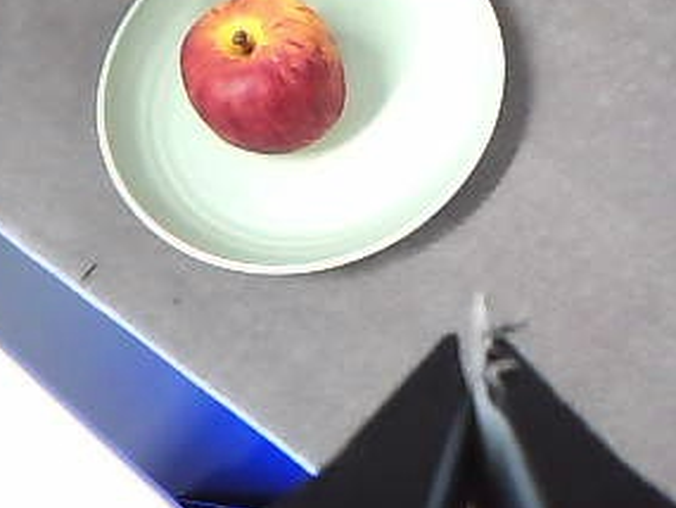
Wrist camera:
- camera range to the plate located at (390, 103): 53 cm
- depth of the apple located at (262, 67): 47 cm
- viewer distance to point (667, 490): 44 cm
